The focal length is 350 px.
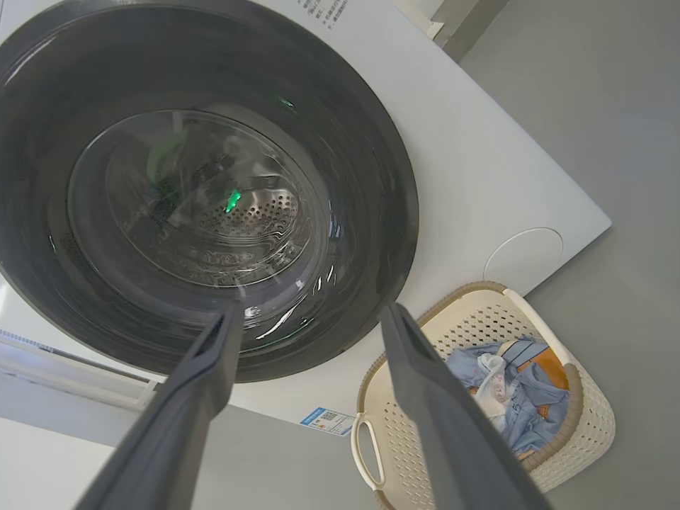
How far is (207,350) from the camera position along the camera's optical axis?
0.082 meters

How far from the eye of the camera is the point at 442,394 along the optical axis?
0.076 metres

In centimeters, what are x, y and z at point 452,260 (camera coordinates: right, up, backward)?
(14.0, -0.6, -46.2)

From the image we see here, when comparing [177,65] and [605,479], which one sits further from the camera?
[605,479]

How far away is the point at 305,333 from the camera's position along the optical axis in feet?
1.495

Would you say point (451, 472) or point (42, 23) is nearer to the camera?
point (451, 472)

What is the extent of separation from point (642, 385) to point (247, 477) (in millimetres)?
910

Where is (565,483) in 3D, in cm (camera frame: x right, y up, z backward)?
(24.3, -24.7, -40.1)

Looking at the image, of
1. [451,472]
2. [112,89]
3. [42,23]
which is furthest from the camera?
[112,89]

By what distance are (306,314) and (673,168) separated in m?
0.491

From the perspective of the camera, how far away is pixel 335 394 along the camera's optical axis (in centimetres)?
59.9

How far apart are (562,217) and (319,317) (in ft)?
1.029

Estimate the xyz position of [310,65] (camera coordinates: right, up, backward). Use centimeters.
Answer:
(-2.2, 14.0, -25.9)

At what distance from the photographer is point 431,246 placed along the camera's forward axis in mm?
444

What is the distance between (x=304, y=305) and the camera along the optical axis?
44.6cm

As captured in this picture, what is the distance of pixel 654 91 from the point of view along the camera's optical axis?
0.530 metres

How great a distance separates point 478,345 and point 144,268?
1.542 feet

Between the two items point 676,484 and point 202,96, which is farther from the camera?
point 676,484

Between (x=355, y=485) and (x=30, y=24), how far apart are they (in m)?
0.755

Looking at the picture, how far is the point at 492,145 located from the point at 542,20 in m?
0.668

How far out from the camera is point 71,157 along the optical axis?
0.321m

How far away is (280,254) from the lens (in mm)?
474

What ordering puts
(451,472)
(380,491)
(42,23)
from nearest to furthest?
(451,472)
(42,23)
(380,491)
